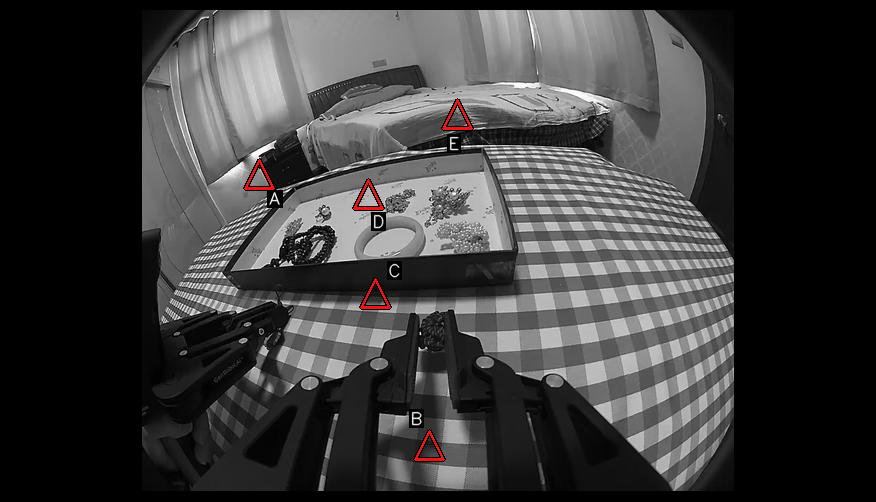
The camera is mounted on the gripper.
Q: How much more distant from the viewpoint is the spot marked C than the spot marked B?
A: roughly 8.5 cm
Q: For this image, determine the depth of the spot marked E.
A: roughly 50.1 cm
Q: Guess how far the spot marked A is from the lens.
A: roughly 176.8 cm
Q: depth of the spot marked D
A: roughly 31.1 cm
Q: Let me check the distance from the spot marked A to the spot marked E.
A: roughly 234.7 cm
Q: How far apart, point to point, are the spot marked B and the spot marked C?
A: roughly 12.2 cm
